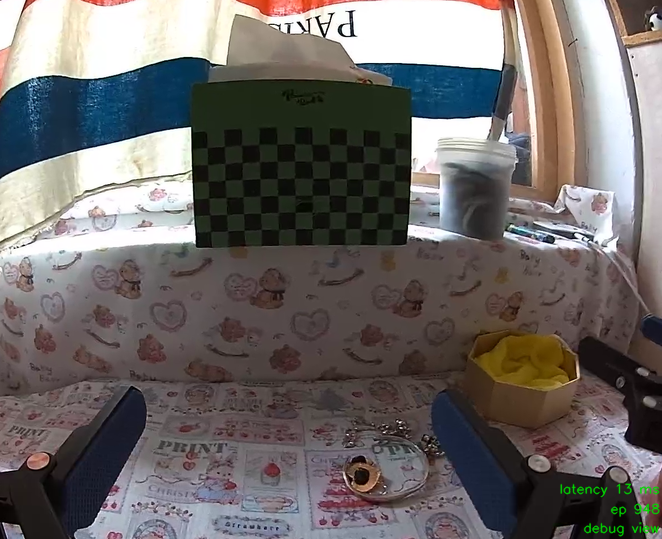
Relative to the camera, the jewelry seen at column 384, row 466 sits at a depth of 21.2 centimetres.
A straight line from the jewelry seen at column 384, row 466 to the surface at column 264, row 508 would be 9.1 centimetres long.
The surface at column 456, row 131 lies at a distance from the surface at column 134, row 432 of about 39.6 centimetres.
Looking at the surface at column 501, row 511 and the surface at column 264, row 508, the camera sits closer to the surface at column 501, row 511.
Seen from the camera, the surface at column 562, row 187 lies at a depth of 44.9 centimetres.
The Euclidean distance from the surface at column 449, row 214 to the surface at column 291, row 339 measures 21.0 centimetres.
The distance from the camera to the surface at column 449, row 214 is 34.6 centimetres.
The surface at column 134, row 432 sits 8.2 centimetres from the camera.
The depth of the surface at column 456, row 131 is 34.9 centimetres.
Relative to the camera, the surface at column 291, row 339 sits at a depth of 30.6 centimetres.
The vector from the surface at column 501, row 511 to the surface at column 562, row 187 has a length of 55.2 centimetres.
